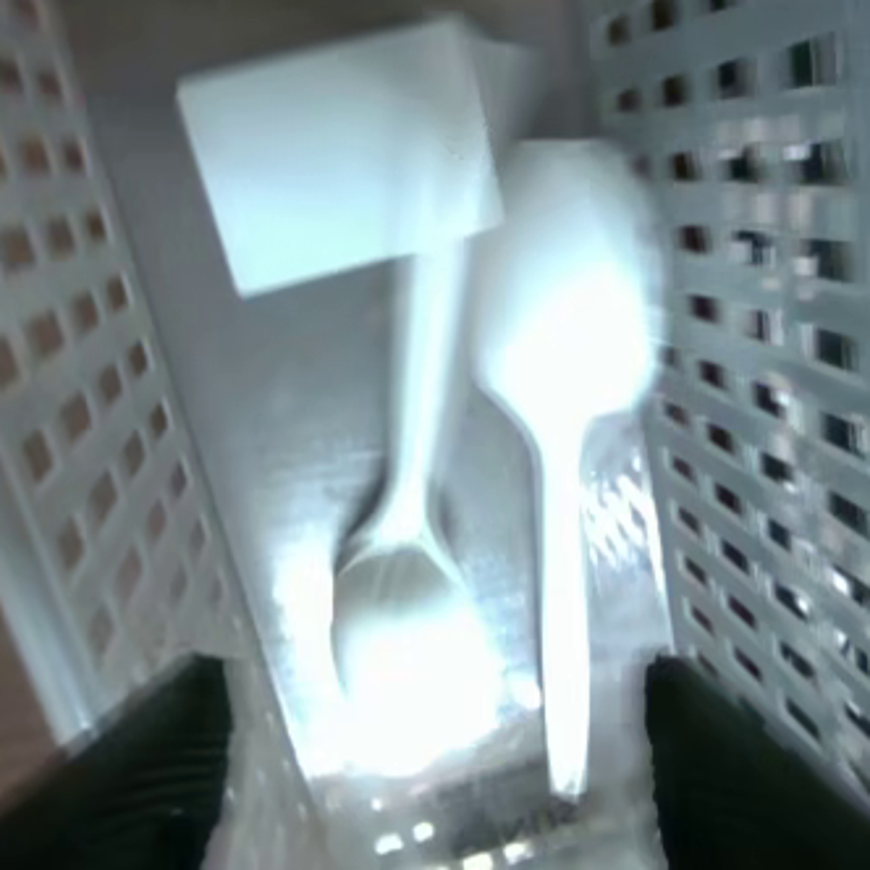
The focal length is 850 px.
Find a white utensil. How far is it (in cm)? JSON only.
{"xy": [564, 265], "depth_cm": 19.1}
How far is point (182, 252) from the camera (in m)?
0.184
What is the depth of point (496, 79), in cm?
18.3
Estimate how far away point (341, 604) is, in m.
0.208
